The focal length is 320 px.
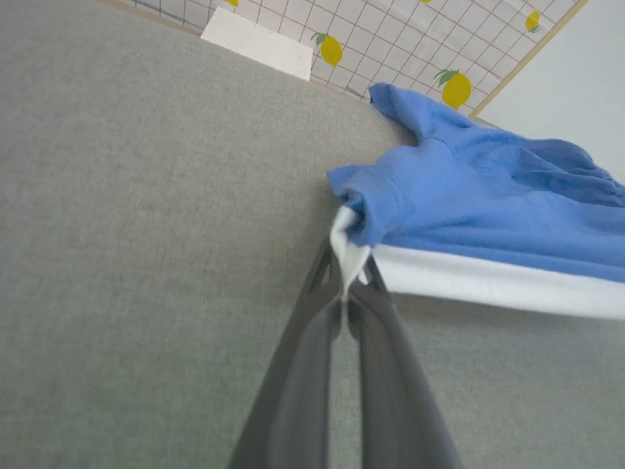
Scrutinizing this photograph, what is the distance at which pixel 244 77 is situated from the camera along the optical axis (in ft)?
0.86

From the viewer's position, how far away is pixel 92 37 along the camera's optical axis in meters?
0.23

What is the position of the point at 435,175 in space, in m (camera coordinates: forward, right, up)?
(0.224, 0.088, 0.042)

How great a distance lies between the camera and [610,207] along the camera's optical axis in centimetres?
27.4

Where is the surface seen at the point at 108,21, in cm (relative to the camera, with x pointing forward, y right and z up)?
(24.9, -16.0, 16.7)

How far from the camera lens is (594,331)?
0.852 feet

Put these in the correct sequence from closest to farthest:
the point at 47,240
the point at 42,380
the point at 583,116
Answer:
the point at 42,380 → the point at 47,240 → the point at 583,116

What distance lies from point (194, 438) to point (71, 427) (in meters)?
0.04

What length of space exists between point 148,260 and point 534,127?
1.32m

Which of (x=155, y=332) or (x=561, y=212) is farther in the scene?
(x=561, y=212)

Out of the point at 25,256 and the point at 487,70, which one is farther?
the point at 487,70

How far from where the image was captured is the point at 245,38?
66.1 cm

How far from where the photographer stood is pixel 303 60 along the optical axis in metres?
0.70

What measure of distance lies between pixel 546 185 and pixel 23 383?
0.41 m

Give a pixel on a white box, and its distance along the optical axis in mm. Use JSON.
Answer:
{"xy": [256, 43], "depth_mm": 666}

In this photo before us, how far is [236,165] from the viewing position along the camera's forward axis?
209mm

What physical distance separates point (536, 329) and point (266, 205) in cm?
21.9

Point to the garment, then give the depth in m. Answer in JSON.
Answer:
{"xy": [503, 209], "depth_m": 0.226}

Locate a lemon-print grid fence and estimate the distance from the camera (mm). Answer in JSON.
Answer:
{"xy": [372, 38], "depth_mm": 699}

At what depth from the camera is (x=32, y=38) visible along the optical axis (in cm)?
21.4
